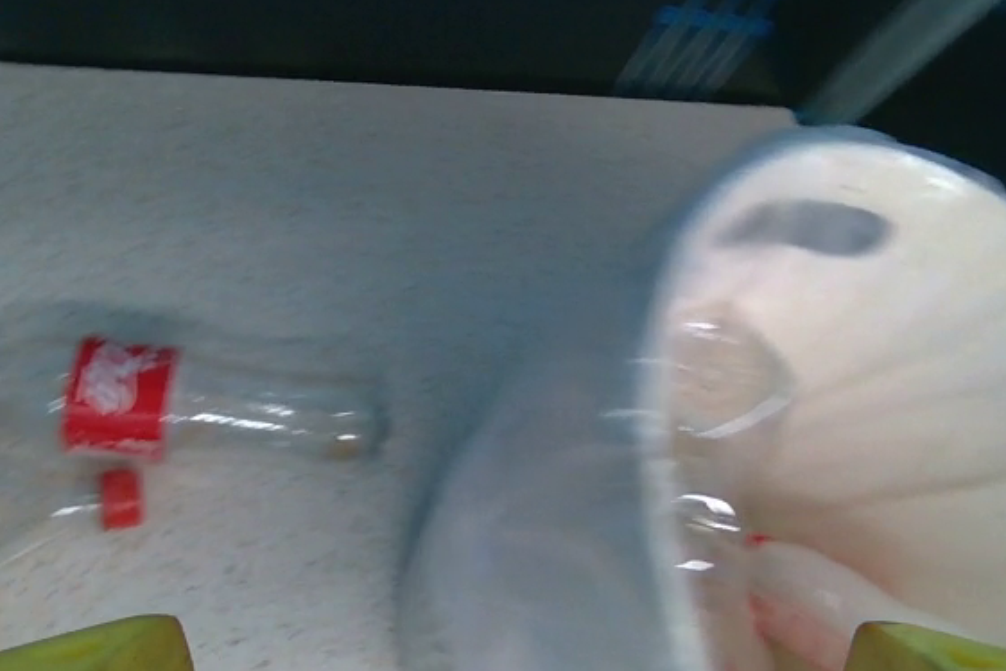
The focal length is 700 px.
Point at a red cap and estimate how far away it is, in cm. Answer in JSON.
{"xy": [121, 490], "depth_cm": 34.7}
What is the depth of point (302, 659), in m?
0.38
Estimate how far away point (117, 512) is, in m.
0.34
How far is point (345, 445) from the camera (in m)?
0.43
